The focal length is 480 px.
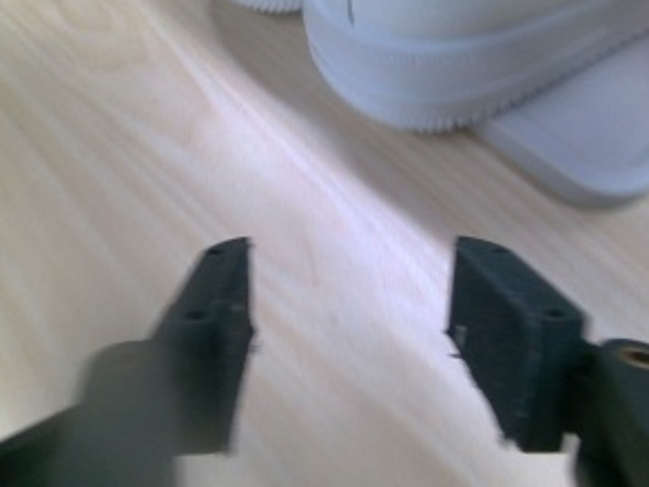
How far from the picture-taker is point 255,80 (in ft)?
0.675

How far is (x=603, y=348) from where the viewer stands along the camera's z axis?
7.0cm

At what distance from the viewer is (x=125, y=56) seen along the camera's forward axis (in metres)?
0.220

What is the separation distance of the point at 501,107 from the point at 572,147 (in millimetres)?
28

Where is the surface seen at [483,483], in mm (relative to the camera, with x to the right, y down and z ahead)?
(48, 73, 146)

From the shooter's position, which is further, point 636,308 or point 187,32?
point 187,32

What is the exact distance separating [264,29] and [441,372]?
163 mm

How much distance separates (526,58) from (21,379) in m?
0.213

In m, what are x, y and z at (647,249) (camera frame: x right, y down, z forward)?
(0.108, 0.002, 0.163)

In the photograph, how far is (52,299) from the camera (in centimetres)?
18.3

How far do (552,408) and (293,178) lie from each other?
0.435 ft

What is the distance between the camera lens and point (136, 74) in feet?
0.706

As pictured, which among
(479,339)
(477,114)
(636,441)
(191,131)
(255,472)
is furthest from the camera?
(191,131)

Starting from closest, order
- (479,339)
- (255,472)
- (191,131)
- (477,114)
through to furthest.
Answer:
(479,339), (255,472), (477,114), (191,131)

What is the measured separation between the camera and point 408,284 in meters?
0.169

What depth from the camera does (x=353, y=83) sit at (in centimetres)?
17.7

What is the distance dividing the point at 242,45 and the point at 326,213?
3.59 inches

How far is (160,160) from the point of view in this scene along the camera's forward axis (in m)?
0.198

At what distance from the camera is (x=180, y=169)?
0.196 metres

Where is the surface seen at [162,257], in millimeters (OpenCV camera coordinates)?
(-62, 6, 183)

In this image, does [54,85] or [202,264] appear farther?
[54,85]

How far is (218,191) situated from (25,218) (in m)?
0.084

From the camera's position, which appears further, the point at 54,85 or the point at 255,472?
the point at 54,85
